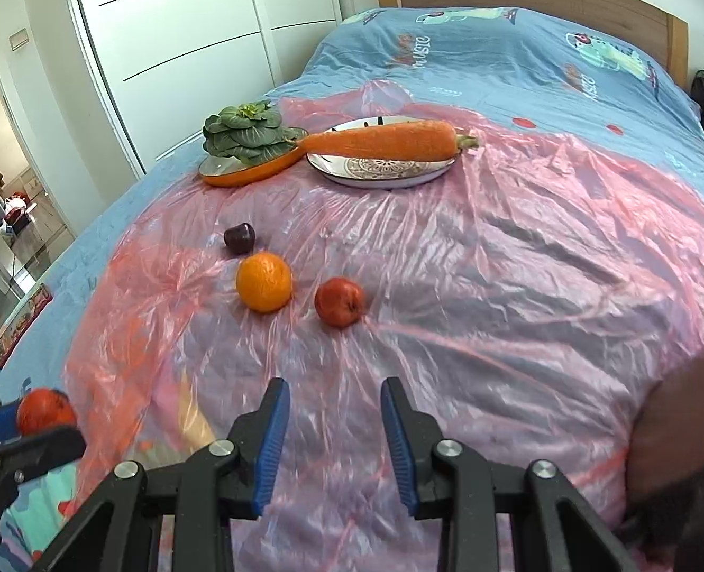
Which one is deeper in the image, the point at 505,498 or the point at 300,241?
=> the point at 300,241
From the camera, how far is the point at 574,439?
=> 0.136 m
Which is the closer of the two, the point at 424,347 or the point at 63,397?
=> the point at 63,397
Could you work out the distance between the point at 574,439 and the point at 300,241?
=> 0.256 m
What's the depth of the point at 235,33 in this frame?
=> 0.905 m
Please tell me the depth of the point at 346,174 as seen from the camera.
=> 0.341 m
